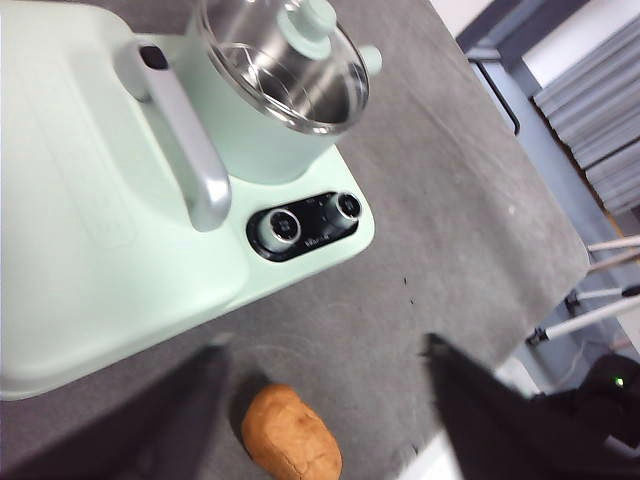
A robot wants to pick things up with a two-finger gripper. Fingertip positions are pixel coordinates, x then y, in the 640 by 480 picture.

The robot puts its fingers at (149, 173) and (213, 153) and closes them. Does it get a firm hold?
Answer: Yes

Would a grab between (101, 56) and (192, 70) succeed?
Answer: No

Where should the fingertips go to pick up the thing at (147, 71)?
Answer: [[125, 145], [218, 147]]

